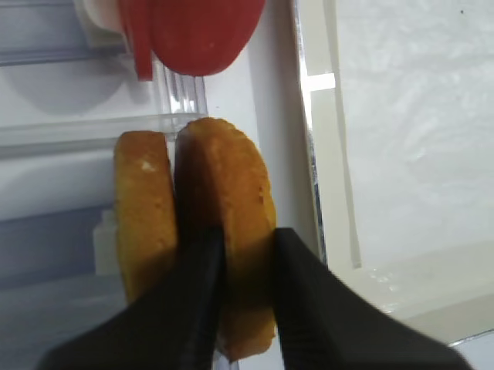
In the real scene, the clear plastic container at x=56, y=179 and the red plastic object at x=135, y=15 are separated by 0.099 metres, point to point.
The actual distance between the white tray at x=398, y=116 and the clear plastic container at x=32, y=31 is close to 0.214 metres.
